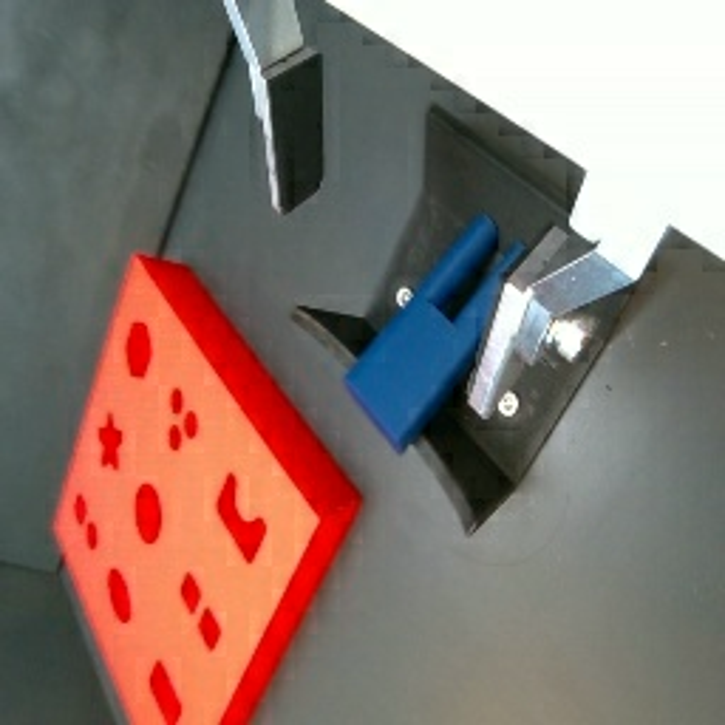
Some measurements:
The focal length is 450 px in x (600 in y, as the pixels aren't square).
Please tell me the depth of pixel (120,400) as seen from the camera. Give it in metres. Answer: approximately 0.360 m
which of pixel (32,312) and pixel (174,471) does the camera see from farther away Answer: pixel (32,312)
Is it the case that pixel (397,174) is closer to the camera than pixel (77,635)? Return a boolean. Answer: true
